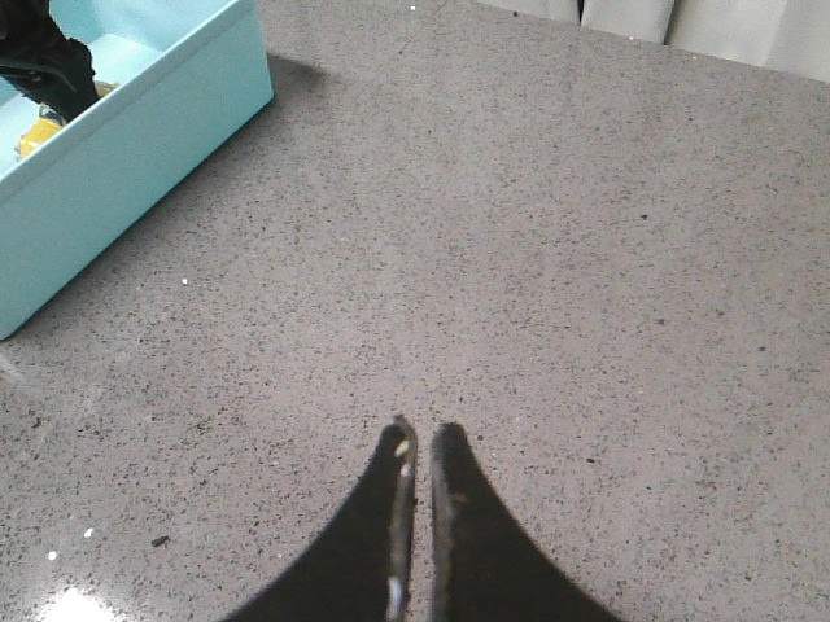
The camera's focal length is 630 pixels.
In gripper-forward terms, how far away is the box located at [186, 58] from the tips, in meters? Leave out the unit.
0.389
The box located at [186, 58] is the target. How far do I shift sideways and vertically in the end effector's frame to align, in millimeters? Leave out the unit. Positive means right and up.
(-161, 70)
